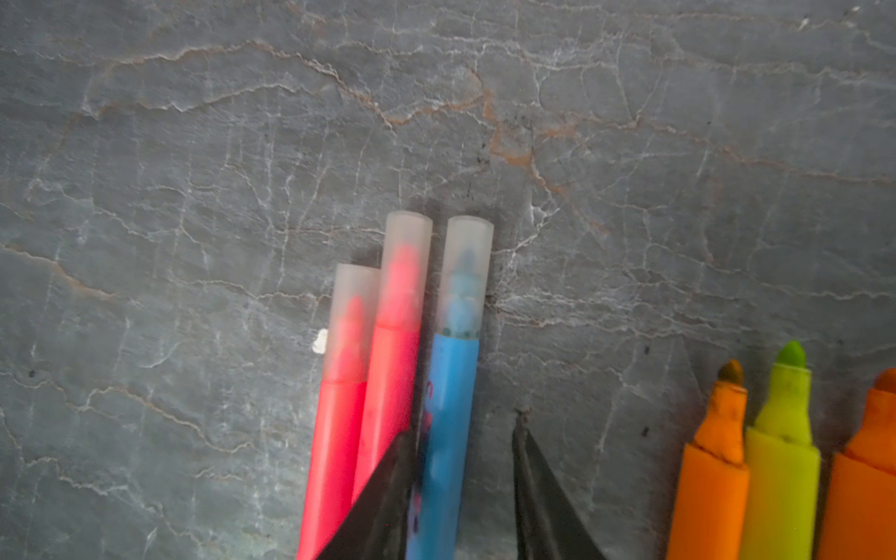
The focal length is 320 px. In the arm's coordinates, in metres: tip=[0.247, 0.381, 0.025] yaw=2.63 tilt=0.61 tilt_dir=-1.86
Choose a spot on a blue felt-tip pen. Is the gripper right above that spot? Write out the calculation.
Blue felt-tip pen: at (449, 388)
Spot straight below the gripper: (456, 448)
Gap right in the image ≈ -0.002 m
Gap up in the image ≈ 0.016 m
Image right, in the arm's axes = (cos(yaw), sin(yaw)) = (cos(2.63), sin(2.63)) = (-0.872, 0.490)
Image up, in the arm's axes = (-sin(yaw), cos(yaw)) = (-0.490, -0.872)
Move = gap right * image right + gap up * image up = -0.002 * (-0.872, 0.490) + 0.016 * (-0.490, -0.872) = (-0.006, -0.015) m
Target = tip + move = (0.247, 0.381) + (-0.006, -0.015) = (0.241, 0.366) m
Length of the move = sqrt((-0.006)^2 + (-0.015)^2) = 0.016 m
Lined up (within 0.02 m)? 0.016 < 0.02, so yes
